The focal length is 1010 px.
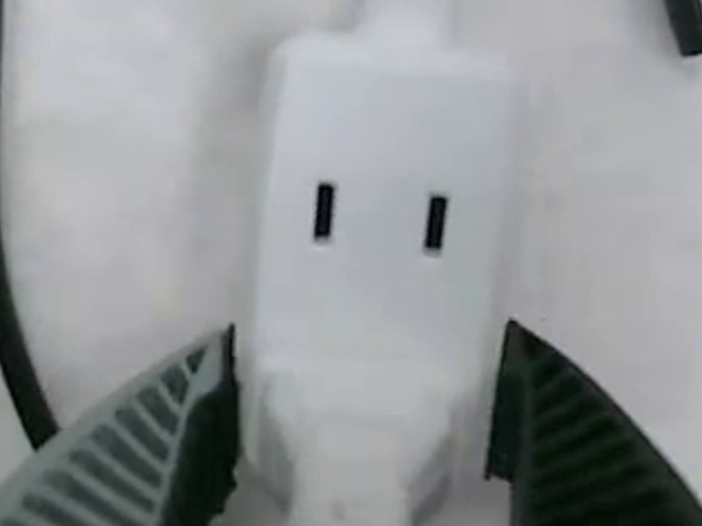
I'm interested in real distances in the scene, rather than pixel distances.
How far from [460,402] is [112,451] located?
3.6cm

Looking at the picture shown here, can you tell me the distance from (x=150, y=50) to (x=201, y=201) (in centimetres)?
1.9

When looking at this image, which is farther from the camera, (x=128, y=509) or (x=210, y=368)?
(x=210, y=368)

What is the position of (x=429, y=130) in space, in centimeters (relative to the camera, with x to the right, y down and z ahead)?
(0.8, -1.4, 10.5)

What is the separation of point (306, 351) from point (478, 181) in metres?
0.025

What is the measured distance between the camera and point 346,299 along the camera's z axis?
4.25 inches

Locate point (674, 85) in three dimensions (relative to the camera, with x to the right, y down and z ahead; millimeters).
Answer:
(36, -20, 114)

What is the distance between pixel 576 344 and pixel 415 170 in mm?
36

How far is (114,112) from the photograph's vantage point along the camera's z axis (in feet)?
0.378

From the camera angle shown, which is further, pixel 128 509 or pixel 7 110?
pixel 7 110

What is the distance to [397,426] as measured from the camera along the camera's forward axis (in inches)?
4.01

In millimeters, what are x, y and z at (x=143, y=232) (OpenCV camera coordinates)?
(-25, -4, 121)

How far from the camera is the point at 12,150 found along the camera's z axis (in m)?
0.117

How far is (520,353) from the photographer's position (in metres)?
0.119

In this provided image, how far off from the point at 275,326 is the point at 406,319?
0.046 feet

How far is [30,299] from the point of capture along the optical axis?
0.124 m

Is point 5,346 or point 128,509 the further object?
point 5,346

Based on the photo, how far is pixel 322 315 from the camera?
0.356 ft

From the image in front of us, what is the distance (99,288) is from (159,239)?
0.40 inches

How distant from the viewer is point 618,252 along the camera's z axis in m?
0.122

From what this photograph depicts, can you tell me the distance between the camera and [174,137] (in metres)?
0.116
